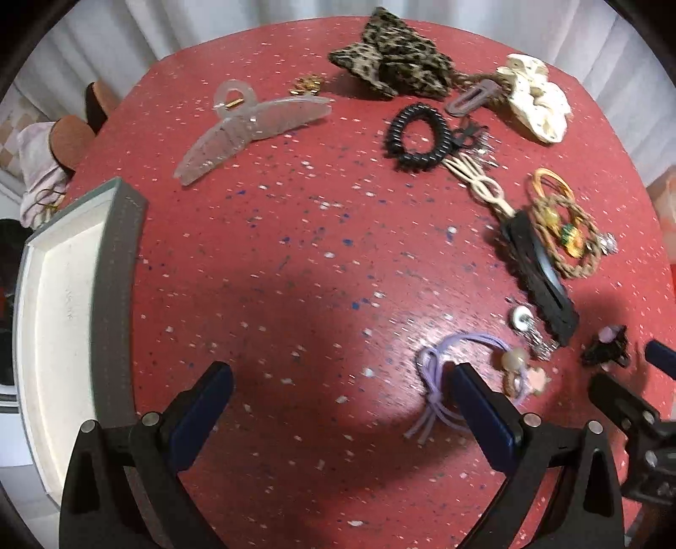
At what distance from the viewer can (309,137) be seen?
0.489 feet

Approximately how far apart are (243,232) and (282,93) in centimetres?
13.2

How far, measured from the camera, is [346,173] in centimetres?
14.0

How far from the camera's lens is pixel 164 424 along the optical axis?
61mm

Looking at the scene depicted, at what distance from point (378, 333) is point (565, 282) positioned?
0.409ft

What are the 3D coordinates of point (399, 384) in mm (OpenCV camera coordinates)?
(27, 44, 112)

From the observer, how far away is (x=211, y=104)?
0.561ft

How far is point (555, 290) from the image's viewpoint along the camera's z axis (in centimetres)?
11.1

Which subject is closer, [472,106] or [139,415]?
[139,415]

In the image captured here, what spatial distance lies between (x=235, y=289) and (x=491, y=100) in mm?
236

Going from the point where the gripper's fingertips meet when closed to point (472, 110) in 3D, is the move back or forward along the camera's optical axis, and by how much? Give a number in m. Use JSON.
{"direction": "forward", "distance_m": 0.022}

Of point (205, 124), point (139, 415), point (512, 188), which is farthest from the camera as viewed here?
point (205, 124)

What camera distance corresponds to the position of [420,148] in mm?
143

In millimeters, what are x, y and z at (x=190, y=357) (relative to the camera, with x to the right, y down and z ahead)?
(-80, 37, 120)

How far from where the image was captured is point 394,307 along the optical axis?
0.12 metres

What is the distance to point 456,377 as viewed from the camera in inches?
4.04

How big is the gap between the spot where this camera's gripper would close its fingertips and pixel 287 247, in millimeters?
62

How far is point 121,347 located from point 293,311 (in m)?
0.11

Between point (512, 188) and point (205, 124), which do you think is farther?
point (205, 124)

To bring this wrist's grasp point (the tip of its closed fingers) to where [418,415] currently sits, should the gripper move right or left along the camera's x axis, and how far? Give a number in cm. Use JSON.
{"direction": "right", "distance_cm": 3.6}

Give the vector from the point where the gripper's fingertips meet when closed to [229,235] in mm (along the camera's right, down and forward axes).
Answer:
(-62, -65, 4)

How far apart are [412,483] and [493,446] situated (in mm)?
57

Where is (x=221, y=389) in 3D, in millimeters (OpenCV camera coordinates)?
(-50, 42, 96)

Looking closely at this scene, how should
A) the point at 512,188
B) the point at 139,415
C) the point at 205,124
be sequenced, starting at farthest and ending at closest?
the point at 205,124, the point at 512,188, the point at 139,415

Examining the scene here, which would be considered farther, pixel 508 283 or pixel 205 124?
pixel 205 124

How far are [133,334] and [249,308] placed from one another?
87 mm

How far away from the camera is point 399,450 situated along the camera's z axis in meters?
0.10
